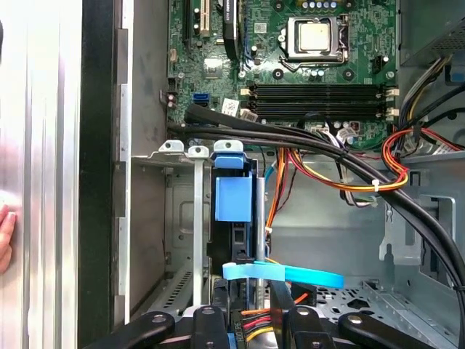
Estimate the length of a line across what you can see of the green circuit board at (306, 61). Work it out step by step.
Actual size ≈ 24.4 cm
Endpoints: (168, 61), (395, 61)
Apparent size = 395 - 168 = 227 px
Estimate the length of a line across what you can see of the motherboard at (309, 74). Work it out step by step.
Actual size ≈ 24.4 cm
Endpoints: (168, 74), (395, 74)
Apparent size = 395 - 168 = 227 px
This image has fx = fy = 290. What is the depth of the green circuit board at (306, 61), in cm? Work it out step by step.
Distance = focal length * actual size / apparent size = 290 * 24.4 / 227 = 31.2 cm
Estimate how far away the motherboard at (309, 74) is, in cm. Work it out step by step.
Distance = focal length * actual size / apparent size = 290 * 24.4 / 227 = 31.2 cm
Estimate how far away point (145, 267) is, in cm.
24.8
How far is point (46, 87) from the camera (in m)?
0.338
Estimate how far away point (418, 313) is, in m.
0.252
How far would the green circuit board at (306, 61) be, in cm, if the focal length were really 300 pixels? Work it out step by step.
Distance = focal length * actual size / apparent size = 300 * 24.4 / 227 = 32.2 cm
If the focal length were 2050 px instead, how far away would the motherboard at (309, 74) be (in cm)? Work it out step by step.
Distance = focal length * actual size / apparent size = 2050 * 24.4 / 227 = 220.4 cm
